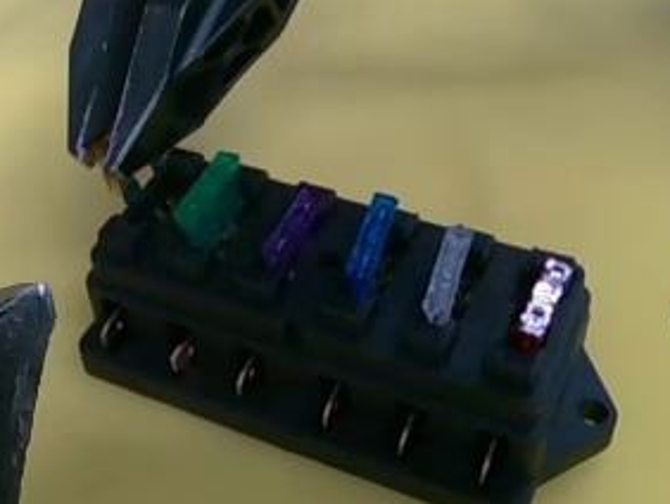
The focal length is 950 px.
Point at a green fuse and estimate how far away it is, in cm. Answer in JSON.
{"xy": [210, 208], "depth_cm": 17.1}
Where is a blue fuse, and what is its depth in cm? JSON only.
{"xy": [362, 272], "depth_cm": 16.1}
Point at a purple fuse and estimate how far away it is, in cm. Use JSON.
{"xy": [298, 224], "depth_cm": 17.0}
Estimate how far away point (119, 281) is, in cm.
17.5
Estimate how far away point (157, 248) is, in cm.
17.3
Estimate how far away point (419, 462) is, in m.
0.162
